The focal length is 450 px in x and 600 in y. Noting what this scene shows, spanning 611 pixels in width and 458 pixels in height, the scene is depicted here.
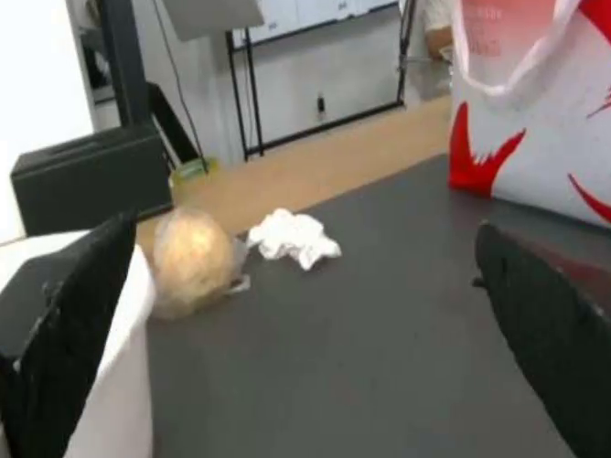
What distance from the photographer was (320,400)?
29.8cm

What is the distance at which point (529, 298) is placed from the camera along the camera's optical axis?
0.346ft

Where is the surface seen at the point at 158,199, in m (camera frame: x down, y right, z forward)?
(-0.032, -0.217, 0.641)

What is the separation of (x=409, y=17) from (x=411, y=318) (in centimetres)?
254.5

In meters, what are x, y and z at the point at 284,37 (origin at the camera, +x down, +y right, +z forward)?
(-1.087, -0.162, 3.391)

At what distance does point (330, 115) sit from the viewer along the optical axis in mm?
3938

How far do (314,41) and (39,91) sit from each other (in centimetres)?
327.3

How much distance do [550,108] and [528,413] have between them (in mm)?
217

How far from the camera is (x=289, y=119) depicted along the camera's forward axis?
376.5cm

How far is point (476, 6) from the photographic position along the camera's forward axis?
1.373 ft

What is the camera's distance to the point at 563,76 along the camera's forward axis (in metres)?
0.38

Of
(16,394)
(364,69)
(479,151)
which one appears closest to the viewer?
(16,394)

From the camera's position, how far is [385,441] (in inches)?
10.50

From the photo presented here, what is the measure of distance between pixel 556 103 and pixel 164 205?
0.49 meters

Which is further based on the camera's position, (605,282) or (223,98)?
(223,98)

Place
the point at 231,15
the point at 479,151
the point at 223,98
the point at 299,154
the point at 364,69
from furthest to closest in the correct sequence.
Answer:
the point at 364,69 → the point at 223,98 → the point at 231,15 → the point at 299,154 → the point at 479,151

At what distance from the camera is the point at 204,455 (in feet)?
0.89

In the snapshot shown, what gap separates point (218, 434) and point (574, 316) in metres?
0.24

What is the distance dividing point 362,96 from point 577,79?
12.455ft

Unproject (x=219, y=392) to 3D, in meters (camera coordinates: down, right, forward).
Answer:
(0.089, -0.063, 0.316)

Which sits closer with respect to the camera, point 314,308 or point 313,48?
point 314,308

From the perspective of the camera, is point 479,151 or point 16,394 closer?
point 16,394

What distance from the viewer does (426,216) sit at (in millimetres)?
502
